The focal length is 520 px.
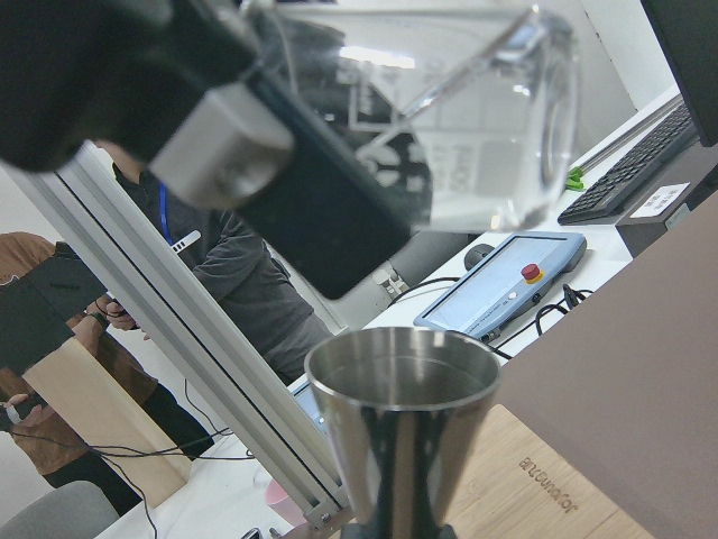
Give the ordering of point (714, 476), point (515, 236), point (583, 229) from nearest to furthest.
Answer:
point (714, 476) < point (583, 229) < point (515, 236)

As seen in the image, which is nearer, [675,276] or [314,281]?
[314,281]

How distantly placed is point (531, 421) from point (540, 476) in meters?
0.087

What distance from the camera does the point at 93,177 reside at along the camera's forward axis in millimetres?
444

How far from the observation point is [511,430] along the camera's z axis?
46.4 centimetres

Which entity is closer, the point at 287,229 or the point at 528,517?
the point at 287,229

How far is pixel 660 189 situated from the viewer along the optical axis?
792mm

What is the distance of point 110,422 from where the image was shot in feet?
3.552

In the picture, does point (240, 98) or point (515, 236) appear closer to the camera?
point (240, 98)

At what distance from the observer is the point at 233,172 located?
10.4 cm

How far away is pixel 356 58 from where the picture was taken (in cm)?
11.8

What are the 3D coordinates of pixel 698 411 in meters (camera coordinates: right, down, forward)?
(0.250, 0.103, 0.383)

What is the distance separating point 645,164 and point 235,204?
1.063 m

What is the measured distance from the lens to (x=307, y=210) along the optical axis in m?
0.113

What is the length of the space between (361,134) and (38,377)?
115.0cm

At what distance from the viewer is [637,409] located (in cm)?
41.9

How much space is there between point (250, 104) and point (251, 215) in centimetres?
2.4

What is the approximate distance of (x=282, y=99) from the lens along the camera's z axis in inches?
4.14

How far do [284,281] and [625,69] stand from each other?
143.6cm

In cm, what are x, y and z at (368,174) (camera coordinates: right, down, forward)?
(0.2, -2.1, 11.4)

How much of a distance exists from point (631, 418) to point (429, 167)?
0.378m

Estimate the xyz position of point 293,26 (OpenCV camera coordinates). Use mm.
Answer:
(-14, -54, 114)

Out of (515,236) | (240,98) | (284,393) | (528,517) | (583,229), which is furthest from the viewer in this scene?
(515,236)
